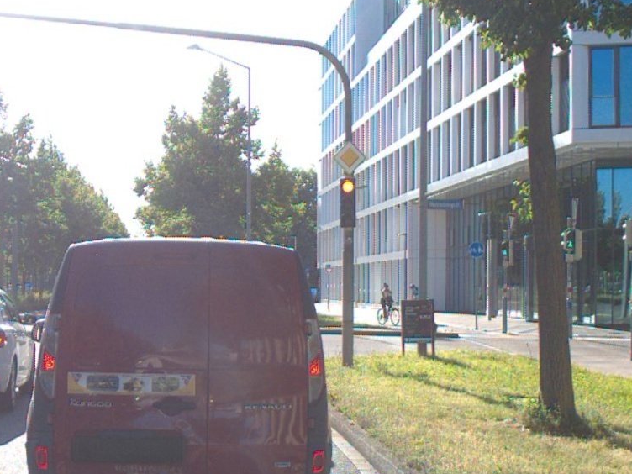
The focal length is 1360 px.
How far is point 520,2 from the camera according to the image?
43.6 feet

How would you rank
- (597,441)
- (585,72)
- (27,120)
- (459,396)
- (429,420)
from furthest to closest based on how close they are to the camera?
(27,120), (585,72), (459,396), (429,420), (597,441)

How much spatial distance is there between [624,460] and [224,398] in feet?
16.8

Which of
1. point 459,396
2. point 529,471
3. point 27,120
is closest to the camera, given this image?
point 529,471

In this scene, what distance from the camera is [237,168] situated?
66659mm

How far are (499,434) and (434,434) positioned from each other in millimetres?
649

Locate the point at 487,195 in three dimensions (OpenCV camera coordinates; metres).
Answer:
(9.20, -2.12, 74.44)

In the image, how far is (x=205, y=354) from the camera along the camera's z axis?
746 centimetres

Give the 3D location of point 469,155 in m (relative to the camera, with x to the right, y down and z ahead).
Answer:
(7.64, -3.91, 69.00)

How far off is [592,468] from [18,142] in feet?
197

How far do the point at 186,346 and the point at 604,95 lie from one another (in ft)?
150

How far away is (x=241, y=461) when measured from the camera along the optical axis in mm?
7396

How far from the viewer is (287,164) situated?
2625 inches

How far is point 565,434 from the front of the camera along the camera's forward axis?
43.5 ft

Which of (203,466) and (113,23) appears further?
(113,23)

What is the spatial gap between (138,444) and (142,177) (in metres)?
62.5

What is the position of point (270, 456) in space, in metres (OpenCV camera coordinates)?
(-0.25, 1.15, 7.43)

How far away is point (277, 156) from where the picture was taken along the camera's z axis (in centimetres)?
7007

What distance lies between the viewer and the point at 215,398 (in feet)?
24.4

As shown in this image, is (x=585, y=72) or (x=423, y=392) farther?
(x=585, y=72)

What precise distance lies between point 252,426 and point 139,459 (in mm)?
643

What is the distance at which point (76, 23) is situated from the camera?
23.4 metres
